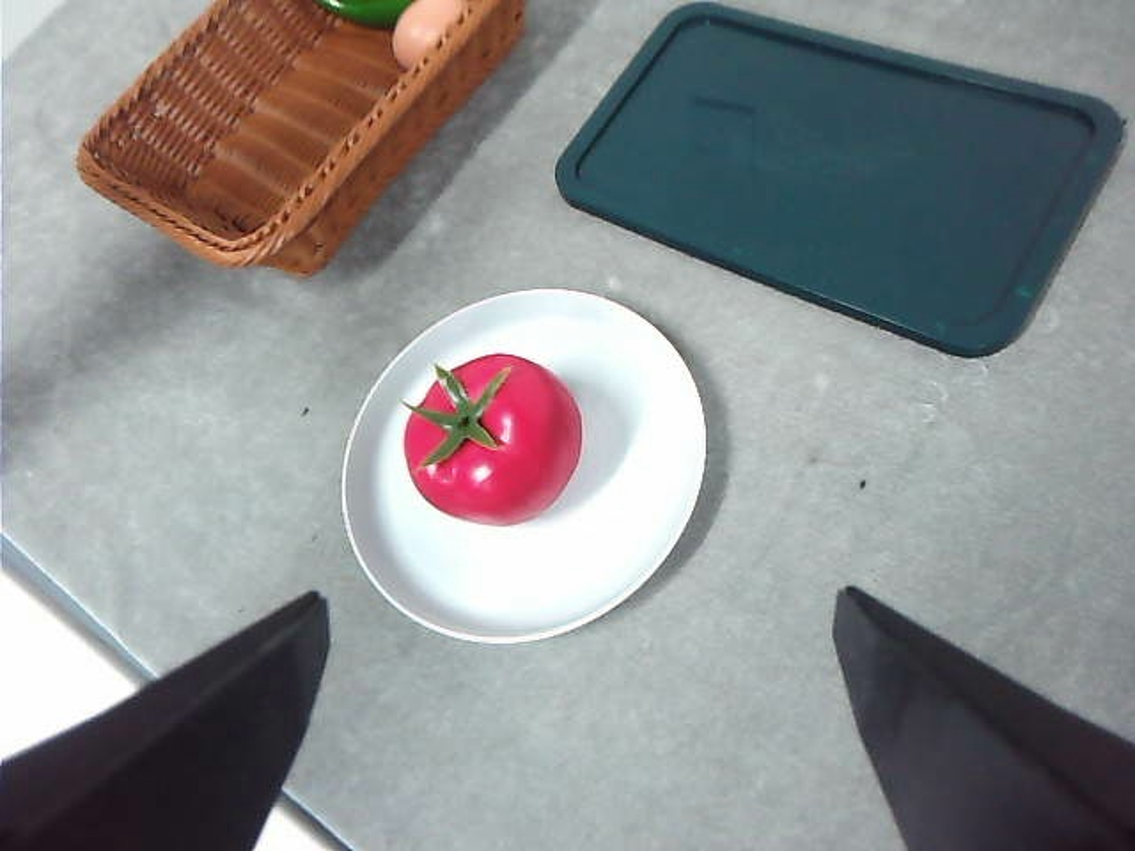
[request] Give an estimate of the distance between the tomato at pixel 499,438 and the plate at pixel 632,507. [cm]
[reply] Somewhere around 7.6 cm.
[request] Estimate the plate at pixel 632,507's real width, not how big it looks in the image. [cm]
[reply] Just about 18.5 cm.
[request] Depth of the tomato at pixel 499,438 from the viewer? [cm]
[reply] I'd say 34.6 cm.
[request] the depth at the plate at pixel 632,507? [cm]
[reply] That's 37.9 cm.
